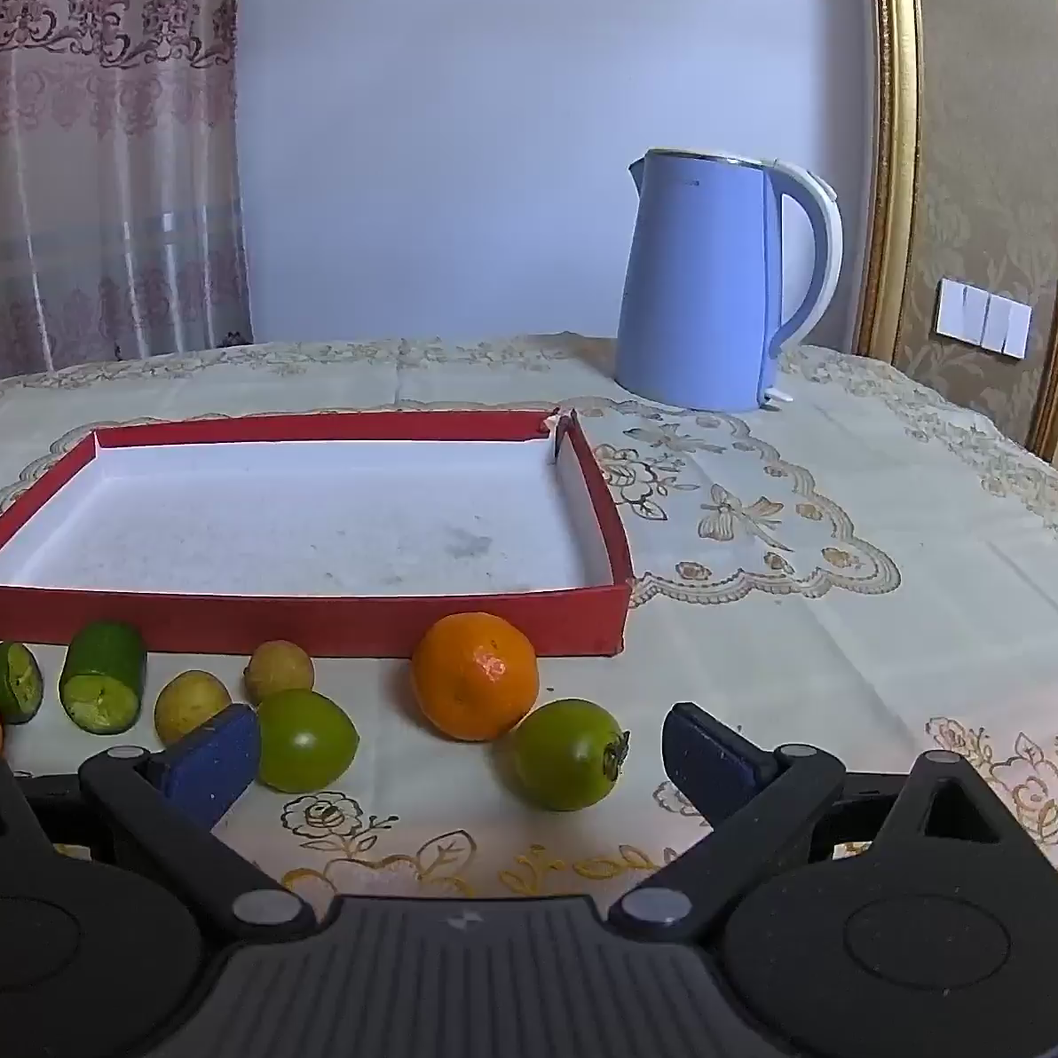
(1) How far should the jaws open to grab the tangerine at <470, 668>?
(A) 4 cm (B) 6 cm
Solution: (A)
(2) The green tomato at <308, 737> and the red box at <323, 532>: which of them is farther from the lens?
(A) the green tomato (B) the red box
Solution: (B)
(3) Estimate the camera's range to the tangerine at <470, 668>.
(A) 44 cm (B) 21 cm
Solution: (B)
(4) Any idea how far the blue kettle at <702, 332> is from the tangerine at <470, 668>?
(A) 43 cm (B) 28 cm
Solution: (A)
